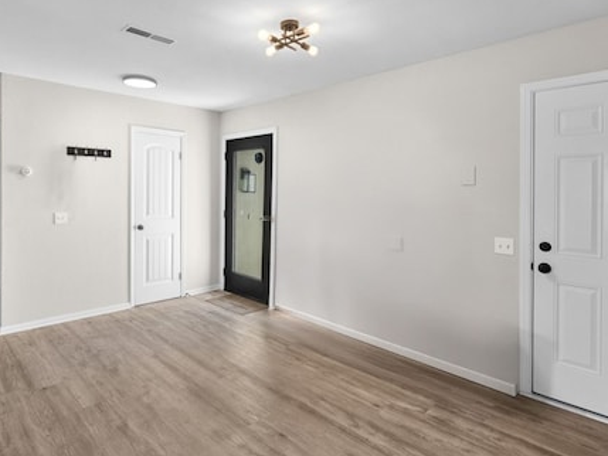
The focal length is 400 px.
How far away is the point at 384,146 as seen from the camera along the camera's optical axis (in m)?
3.73

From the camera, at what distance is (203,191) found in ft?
17.5

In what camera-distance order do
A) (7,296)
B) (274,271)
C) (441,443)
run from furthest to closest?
(274,271) > (7,296) > (441,443)

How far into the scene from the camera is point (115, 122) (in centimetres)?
429

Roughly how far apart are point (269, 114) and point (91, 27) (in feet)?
8.07

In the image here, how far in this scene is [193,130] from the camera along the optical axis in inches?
202

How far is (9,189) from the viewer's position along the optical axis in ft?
11.5

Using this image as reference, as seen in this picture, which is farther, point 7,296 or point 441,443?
point 7,296

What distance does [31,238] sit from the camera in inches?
145

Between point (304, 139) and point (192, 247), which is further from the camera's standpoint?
point (192, 247)

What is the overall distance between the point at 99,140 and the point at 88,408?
9.45 ft

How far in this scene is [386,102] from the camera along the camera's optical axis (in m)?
3.70

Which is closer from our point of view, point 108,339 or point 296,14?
point 296,14

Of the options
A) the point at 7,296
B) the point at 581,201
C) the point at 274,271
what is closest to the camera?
the point at 581,201

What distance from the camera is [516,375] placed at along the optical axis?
3.13 metres

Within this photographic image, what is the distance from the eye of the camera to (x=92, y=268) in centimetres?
419

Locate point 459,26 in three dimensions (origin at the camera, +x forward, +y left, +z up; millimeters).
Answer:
(2756, -987, 1322)

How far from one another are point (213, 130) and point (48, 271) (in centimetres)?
273

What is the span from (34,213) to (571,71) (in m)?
4.58

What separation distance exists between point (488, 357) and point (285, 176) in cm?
259

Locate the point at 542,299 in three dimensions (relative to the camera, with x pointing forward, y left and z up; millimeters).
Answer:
(3024, -1579, -478)

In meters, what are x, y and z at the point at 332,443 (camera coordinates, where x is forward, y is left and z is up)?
(2.34, -0.14, -1.20)

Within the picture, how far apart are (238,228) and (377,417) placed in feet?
10.7
